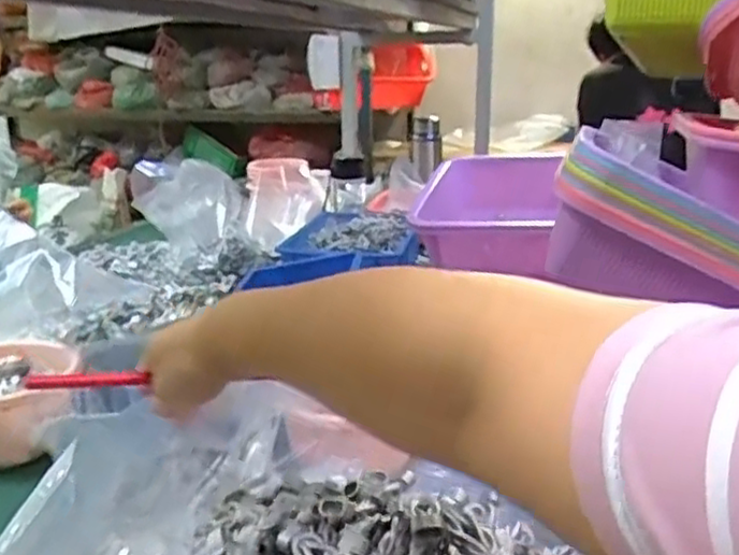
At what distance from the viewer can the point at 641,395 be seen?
20.8 centimetres

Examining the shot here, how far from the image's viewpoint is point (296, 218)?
4.996 feet

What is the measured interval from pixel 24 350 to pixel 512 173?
0.65 meters

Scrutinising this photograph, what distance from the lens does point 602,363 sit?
0.723 feet

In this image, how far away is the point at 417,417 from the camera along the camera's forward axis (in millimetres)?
298

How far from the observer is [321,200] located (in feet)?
5.38

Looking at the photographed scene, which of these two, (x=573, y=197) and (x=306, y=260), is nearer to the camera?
(x=573, y=197)

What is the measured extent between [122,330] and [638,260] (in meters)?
0.61

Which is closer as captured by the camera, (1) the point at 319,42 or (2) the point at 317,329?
(2) the point at 317,329

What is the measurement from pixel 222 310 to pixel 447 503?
158 mm

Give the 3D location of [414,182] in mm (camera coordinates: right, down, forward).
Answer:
(94, -200, 1542)

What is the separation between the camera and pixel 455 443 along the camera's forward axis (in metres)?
0.29

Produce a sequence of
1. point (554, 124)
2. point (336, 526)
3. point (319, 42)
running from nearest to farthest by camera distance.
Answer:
1. point (336, 526)
2. point (319, 42)
3. point (554, 124)

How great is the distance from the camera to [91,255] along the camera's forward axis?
139.3 cm

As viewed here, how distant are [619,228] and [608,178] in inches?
1.46

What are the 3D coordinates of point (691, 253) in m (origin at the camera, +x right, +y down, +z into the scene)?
(0.225, -0.017, 0.512)

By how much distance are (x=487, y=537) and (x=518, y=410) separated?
13.7 centimetres

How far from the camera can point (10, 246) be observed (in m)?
0.89

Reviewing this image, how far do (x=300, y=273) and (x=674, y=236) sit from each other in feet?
2.31

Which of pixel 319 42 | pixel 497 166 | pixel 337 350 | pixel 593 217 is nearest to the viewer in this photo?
pixel 337 350

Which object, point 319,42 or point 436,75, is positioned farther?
point 436,75

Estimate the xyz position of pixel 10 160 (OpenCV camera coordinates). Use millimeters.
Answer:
(-738, -239, 1503)

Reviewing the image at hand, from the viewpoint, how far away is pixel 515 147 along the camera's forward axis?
100.24 inches
